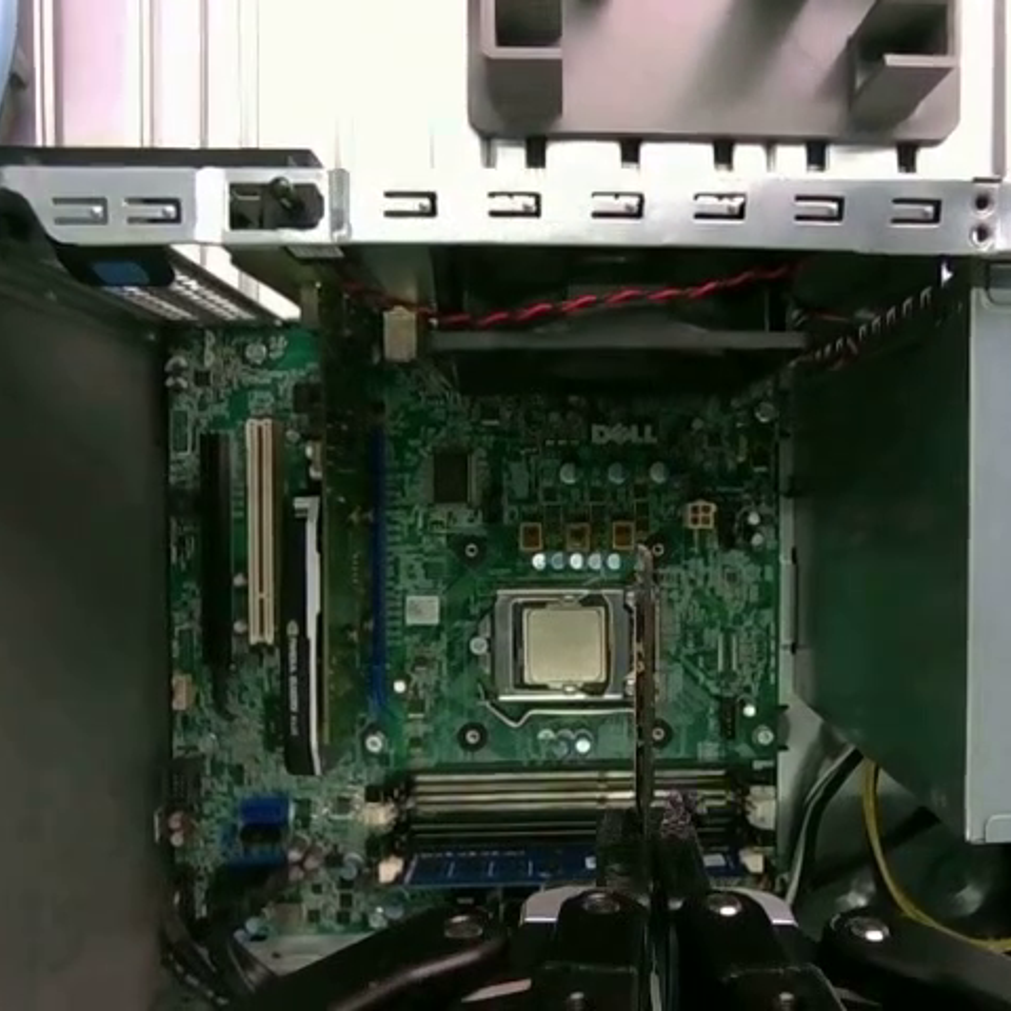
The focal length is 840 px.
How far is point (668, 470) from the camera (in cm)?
33.5
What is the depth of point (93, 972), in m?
0.280
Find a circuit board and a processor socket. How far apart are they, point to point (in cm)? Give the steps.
Circuit board: at (401, 590), depth ≈ 33.5 cm
Processor socket: at (561, 641), depth ≈ 33.2 cm
Difference in the image plane ≈ 6.7 cm
Depth difference = 33.5 - 33.2 = 0.3 cm
Total distance = √(difference in the image plane² + depth difference²) = √(6.7² + 0.3²) = 6.7 cm
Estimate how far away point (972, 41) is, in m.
0.354
